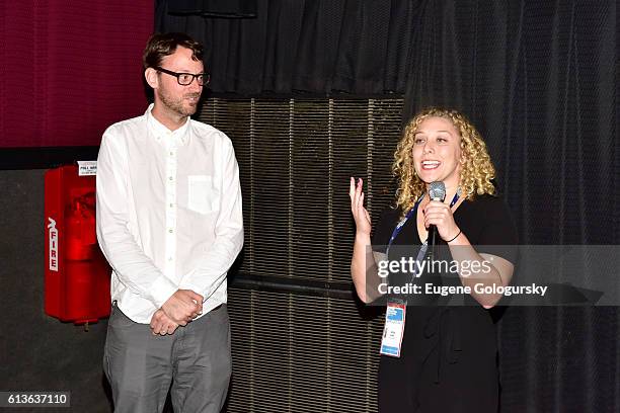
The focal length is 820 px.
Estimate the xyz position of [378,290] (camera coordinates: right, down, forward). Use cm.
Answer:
(27, 33, 319)

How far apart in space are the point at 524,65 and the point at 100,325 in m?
2.76

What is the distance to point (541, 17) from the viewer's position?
3.92 meters

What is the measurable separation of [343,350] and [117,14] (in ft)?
7.62

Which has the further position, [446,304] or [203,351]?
[203,351]

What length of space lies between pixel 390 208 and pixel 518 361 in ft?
4.26

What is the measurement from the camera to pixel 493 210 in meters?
2.99

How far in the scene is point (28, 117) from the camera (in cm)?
431

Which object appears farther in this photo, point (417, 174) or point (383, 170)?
point (383, 170)

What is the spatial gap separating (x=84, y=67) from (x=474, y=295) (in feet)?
8.89

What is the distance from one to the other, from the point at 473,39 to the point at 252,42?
1.30 m

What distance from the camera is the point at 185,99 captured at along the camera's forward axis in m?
3.62

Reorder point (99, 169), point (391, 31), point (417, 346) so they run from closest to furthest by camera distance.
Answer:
point (417, 346), point (99, 169), point (391, 31)

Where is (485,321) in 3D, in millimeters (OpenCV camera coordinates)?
(647, 423, 3012)

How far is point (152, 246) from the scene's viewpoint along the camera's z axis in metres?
3.59

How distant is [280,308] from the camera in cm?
475

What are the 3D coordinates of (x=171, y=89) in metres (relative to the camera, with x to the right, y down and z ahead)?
(-0.61, -0.52, 3.62)

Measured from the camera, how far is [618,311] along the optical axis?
383 centimetres

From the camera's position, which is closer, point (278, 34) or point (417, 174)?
point (417, 174)

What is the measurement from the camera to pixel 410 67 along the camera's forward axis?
13.9 ft

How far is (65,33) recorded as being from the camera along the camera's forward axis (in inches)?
175

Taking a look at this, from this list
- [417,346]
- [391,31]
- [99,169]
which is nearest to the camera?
[417,346]

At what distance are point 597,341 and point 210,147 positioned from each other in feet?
6.71
